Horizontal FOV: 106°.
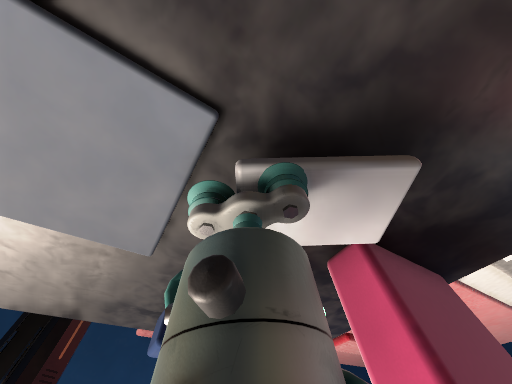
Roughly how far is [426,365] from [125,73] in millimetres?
272

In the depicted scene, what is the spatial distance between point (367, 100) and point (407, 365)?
0.195 metres

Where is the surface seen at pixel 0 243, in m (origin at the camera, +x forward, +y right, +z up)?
(0.206, -0.272, -0.055)

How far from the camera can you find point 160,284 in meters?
0.268

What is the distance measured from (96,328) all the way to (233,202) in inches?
83.87

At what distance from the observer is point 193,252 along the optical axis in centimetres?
6.9

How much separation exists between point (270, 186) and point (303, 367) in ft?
0.263

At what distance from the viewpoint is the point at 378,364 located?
15.6 centimetres

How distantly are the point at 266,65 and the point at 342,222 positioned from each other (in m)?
0.122

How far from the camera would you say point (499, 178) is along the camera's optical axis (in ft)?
0.608

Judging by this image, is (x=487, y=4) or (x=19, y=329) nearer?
(x=487, y=4)

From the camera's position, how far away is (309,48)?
11.9cm

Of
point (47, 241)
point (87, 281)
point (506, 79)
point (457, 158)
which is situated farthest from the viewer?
point (87, 281)

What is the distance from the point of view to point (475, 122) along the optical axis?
5.97 inches

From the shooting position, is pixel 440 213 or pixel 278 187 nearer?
pixel 278 187

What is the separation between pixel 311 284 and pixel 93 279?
12.27 inches

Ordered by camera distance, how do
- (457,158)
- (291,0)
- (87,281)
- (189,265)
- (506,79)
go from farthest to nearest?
1. (87,281)
2. (457,158)
3. (506,79)
4. (291,0)
5. (189,265)

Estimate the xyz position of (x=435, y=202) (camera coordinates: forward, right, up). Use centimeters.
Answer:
(20.0, 18.5, -1.1)

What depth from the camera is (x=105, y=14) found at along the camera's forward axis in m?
0.106

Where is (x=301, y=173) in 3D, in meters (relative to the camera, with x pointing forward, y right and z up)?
(0.119, 0.028, 0.011)

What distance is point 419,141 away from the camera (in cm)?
15.9

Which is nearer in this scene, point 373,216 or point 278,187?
point 278,187

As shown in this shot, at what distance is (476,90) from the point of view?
13.8cm
